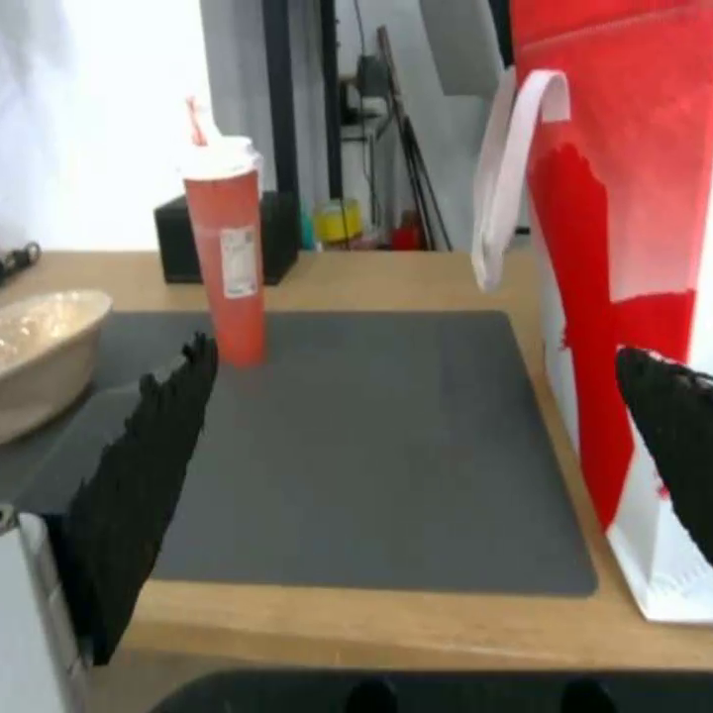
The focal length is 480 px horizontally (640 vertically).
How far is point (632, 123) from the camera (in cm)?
26.6
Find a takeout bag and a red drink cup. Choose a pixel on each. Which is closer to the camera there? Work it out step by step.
Takeout bag: at (678, 135), depth ≈ 24.9 cm
Red drink cup: at (223, 169), depth ≈ 48.2 cm
Compare the depths: 24.9 < 48.2
Answer: takeout bag
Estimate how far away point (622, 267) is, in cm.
28.2
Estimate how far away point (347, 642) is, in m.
0.309
